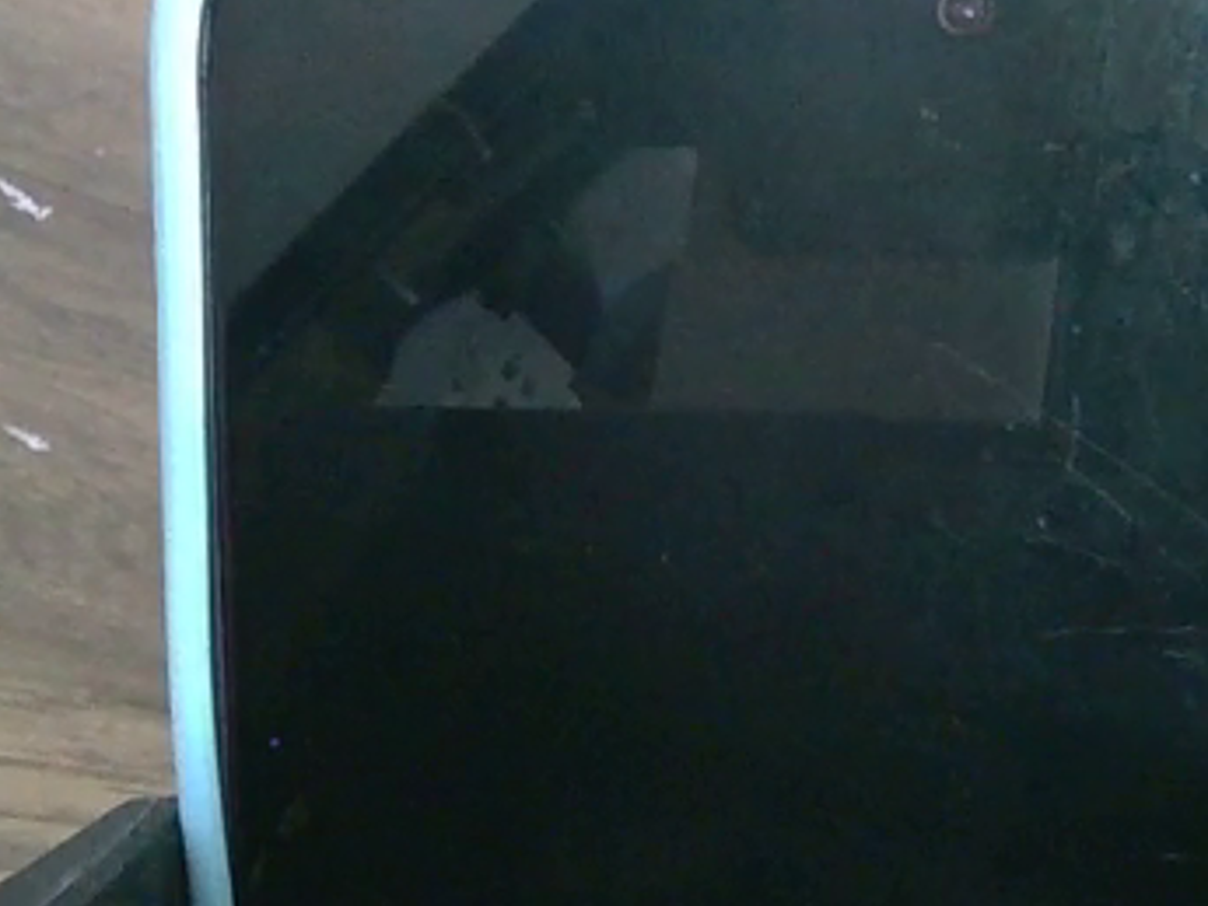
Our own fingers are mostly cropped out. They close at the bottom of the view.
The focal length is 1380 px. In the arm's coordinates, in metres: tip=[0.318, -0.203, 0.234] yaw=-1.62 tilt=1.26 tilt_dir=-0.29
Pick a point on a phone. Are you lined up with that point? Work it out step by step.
Phone: pixel (821, 397)
Going straight down, the gripper lands at: (768, 871)
Gap right in the picture ≈ -0.019 m (measured parallel to the ground, though from here the point appears right of the landing spot)
Gap up in the picture ≈ 0.012 m
Picture right, in the arm's axes = (cos(yaw), sin(yaw)) = (cos(-1.62), sin(-1.62)) = (-0.049, -0.999)
Picture up, in the arm's axes = (-sin(yaw), cos(yaw)) = (0.999, -0.049)
Move = gap right * picture right + gap up * picture up = -0.019 * (-0.049, -0.999) + 0.012 * (0.999, -0.049) = (0.013, 0.018) m
New position = tip + move = (0.318, -0.203) + (0.013, 0.018) = (0.331, -0.185) m
Distance to move = sqrt(0.013^2 + 0.018^2) = 0.022 m
Lined up (within 0.02 m)? 0.022 >= 0.02, so no
